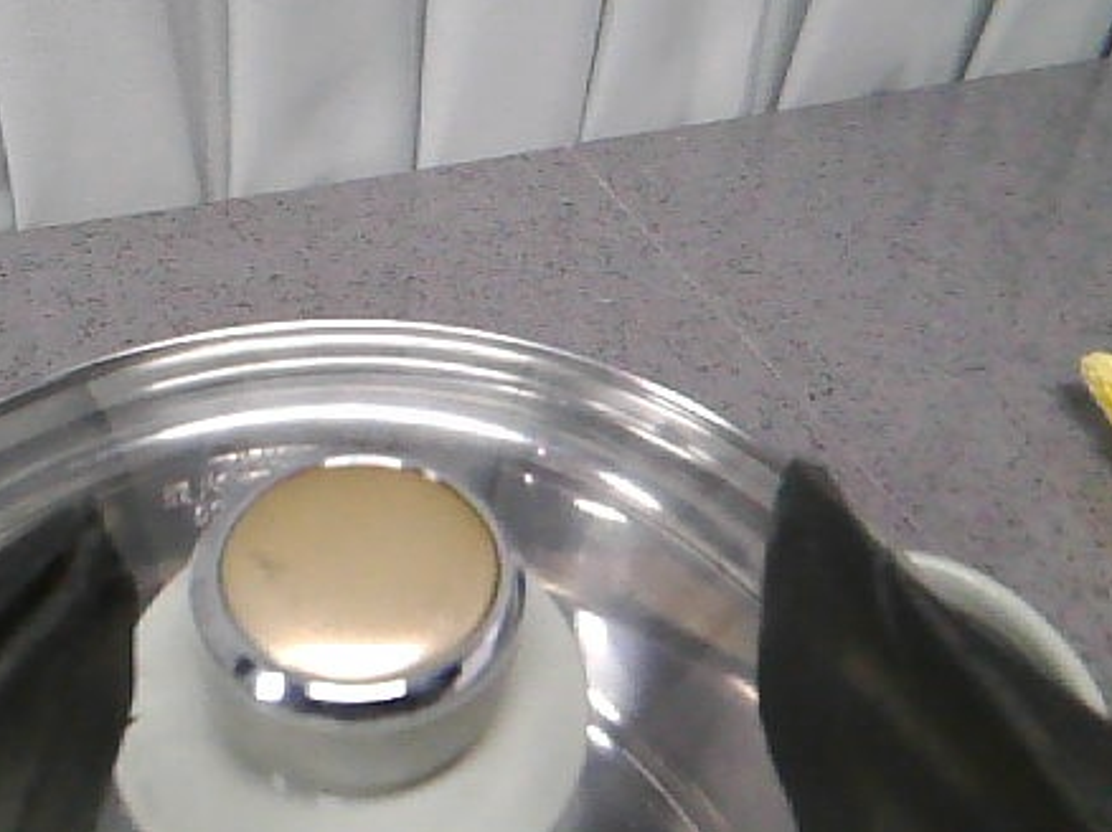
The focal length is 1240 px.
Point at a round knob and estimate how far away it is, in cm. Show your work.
Location: (356, 594)
Opposite edges: (330, 463), (399, 785)
Span in the image = √((399 - 330)² + (785 - 463)²) = 329 px
Actual span ≈ 4.5 cm
Distance = focal length · actual span / span in the image = 1240 · 4.5 / 329 = 17.0 cm
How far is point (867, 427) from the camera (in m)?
0.495
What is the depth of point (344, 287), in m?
0.535
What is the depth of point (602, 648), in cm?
28.8
